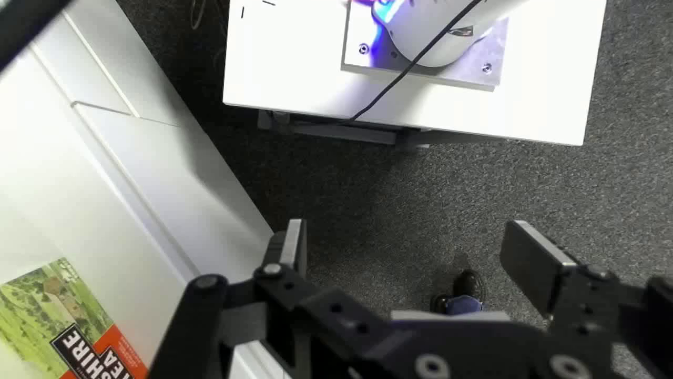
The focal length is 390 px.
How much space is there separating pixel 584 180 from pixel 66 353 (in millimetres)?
1973

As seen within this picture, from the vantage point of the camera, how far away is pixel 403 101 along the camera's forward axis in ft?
2.054

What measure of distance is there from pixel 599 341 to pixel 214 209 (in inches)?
29.46

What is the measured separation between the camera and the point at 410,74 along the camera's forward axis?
23.73 inches

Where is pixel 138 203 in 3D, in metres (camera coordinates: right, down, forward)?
(-0.231, 0.014, 0.445)

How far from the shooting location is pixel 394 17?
55.4 centimetres

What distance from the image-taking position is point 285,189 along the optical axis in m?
1.519

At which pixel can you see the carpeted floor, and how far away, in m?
(368, 199), 1.594 m

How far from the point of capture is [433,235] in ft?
5.446

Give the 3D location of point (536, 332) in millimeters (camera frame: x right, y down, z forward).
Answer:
(50, 36, 97)

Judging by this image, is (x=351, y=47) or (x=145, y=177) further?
(x=351, y=47)

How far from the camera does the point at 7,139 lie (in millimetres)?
394

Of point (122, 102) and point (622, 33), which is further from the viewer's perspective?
point (622, 33)

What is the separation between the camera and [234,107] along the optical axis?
1.414 meters

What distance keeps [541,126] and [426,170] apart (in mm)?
957

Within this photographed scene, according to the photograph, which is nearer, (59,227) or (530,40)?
(59,227)

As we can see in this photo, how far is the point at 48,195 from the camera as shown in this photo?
0.403m

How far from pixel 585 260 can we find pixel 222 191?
1.716m
